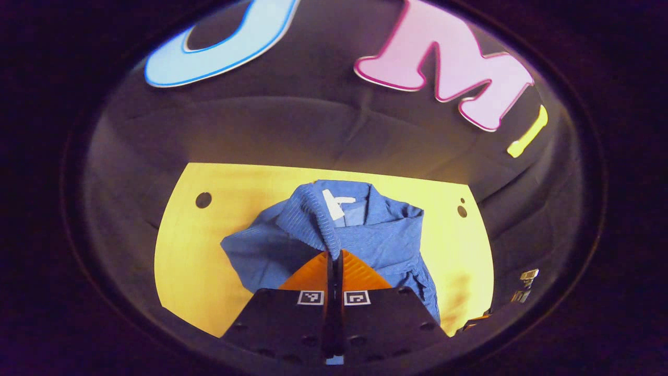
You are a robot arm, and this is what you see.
[request] Along the optical axis, what's the offset from the spot at (388, 274) to the spot at (231, 204)? [m] Leave out the unit.
[reply] 0.053
[request] Distance of the spot at (457, 219) relative to the spot at (388, 274)? [m] Leave out the unit.
[reply] 0.415
[request] Give me the range from the camera to the spot at (288, 221). [m] Leave out the unit.
[reply] 0.148
